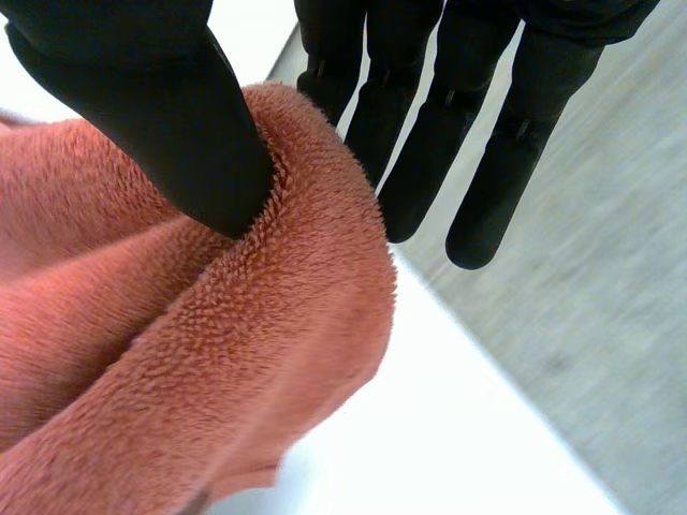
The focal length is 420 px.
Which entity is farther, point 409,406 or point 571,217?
point 571,217

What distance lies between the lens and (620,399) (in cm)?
52.8

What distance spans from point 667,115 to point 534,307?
0.931 feet

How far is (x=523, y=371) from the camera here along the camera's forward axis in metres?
0.600

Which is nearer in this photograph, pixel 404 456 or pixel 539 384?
pixel 404 456

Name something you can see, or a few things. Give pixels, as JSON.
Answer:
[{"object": "fuzzy cloth", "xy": [215, 364]}]

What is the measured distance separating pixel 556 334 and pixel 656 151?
0.258 metres

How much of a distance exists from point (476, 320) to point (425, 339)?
13.5 centimetres

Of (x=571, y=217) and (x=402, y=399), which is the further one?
(x=571, y=217)

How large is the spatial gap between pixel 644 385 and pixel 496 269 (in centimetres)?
22.8

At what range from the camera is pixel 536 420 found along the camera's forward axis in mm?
568

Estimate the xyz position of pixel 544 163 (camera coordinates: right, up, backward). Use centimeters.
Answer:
(28.5, 12.6, -58.4)

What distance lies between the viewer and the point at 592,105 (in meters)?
0.547

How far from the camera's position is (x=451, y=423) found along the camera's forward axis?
1.445 feet

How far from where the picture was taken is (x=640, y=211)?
0.516 meters

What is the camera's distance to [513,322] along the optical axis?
61.0cm

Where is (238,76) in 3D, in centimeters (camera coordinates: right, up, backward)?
(-20.9, 36.7, -87.1)

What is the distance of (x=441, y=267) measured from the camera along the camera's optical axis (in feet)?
2.229
